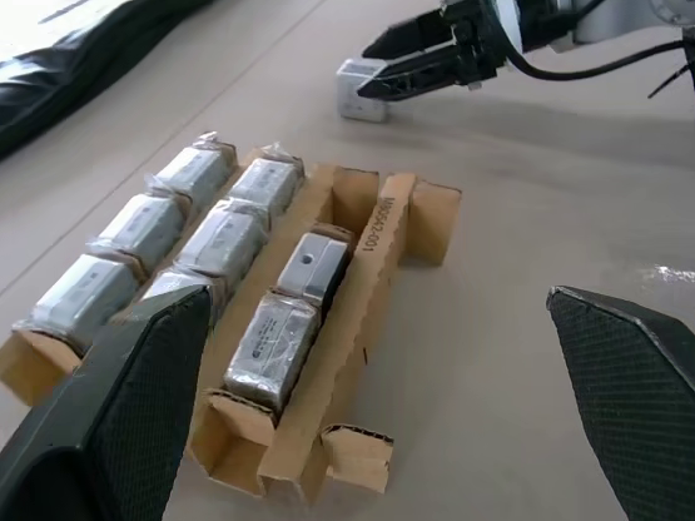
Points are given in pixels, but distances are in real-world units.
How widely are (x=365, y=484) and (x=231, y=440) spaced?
0.06 m

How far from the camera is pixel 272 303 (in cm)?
19.7

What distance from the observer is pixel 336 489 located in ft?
0.63

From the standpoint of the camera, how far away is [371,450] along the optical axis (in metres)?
0.17

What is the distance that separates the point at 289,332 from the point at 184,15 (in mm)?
484

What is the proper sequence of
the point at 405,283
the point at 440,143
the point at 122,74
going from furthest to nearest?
the point at 122,74 → the point at 440,143 → the point at 405,283

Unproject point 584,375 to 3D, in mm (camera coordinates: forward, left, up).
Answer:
(92, -44, -21)

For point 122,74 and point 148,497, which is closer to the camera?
point 148,497

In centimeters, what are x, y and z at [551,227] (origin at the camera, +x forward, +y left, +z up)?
(30.7, -12.6, 2.1)

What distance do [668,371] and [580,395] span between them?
0.03m

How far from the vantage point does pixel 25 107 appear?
1.189 ft

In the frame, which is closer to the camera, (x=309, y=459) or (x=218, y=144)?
(x=309, y=459)

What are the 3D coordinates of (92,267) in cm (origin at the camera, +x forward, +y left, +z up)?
(21.2, 11.2, -0.3)

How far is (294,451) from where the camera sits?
166 millimetres

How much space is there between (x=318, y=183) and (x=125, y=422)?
0.734 ft

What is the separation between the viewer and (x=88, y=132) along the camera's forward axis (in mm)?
381

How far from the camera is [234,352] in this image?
0.18 metres

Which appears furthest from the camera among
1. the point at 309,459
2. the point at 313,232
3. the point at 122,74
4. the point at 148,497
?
the point at 122,74

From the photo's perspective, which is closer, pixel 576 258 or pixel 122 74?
pixel 576 258

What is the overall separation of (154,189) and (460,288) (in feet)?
0.56

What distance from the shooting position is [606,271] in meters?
0.28

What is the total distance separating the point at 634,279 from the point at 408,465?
17.1 centimetres

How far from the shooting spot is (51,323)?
0.617 ft
